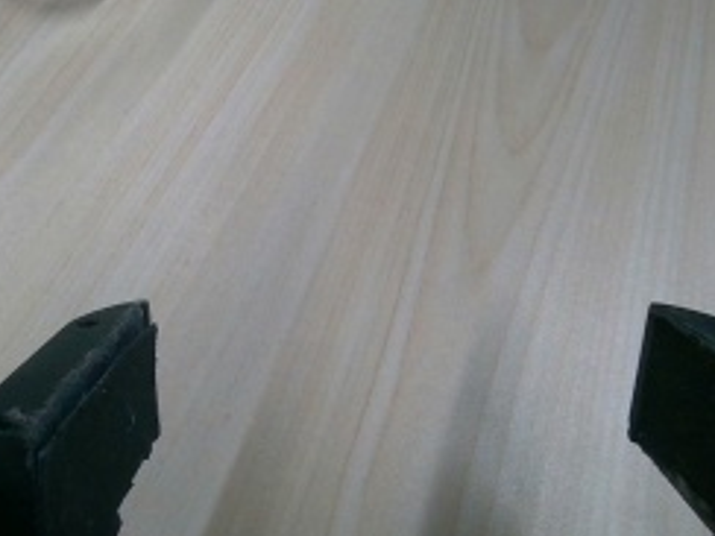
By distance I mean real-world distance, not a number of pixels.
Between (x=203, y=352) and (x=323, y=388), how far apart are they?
0.028 meters

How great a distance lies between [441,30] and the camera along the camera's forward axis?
0.660ft

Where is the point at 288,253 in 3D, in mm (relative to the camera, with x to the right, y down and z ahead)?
(-17, -3, 154)

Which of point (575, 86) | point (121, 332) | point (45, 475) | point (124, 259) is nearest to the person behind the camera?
point (45, 475)

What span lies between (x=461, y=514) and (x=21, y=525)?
88 mm

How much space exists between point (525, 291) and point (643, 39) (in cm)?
10.7

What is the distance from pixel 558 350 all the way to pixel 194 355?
8.3cm

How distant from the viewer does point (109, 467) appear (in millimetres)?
77

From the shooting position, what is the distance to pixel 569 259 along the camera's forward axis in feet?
0.531

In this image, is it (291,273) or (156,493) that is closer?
(156,493)

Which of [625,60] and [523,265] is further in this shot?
[625,60]

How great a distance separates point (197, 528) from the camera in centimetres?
12.0

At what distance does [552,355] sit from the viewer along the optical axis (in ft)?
0.483

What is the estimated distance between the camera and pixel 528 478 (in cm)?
13.2

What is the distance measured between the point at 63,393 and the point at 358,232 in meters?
0.099

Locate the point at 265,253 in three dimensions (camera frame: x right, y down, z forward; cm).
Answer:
(-2.2, -0.3, 15.4)

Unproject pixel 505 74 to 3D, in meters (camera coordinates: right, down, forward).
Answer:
(0.044, -0.058, 0.194)

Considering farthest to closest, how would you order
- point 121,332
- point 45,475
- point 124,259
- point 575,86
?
point 575,86, point 124,259, point 121,332, point 45,475

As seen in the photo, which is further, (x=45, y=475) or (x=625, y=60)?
(x=625, y=60)

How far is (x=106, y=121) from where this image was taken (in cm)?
17.0

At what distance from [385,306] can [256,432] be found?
4.2 centimetres

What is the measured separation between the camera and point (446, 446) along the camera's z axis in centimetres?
13.4

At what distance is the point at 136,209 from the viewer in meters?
0.157
